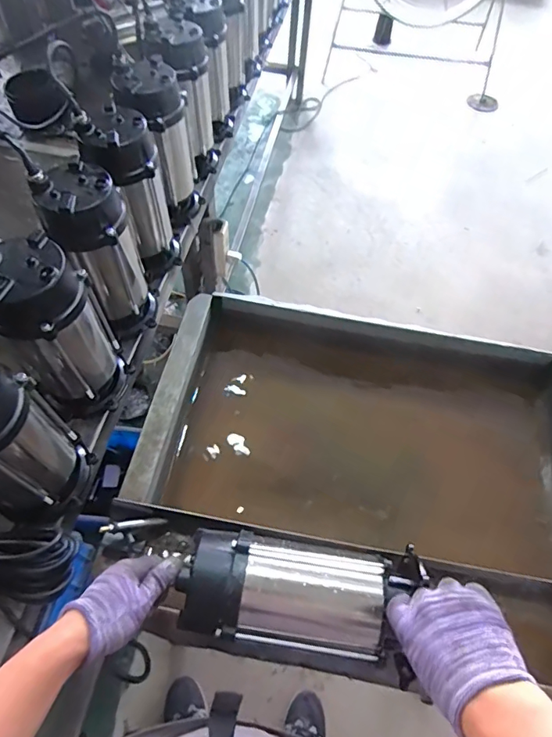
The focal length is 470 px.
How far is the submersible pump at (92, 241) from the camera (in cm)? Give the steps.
Edge pixels: (53, 167), (151, 327)
Real size ≈ 30.5 cm
Size in pixels = sqrt((151 - 53)^2 + (327 - 167)^2) = 188 px
Depth = focal length * real size / size in pixels = 470 * 30.5 / 188 = 76.2 cm
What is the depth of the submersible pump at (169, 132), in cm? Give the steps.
Edge pixels: (121, 60), (194, 215)
Real size ≈ 33.6 cm
Size in pixels = sqrt((194 - 121)^2 + (215 - 60)^2) = 171 px
Depth = focal length * real size / size in pixels = 470 * 33.6 / 171 = 92.4 cm
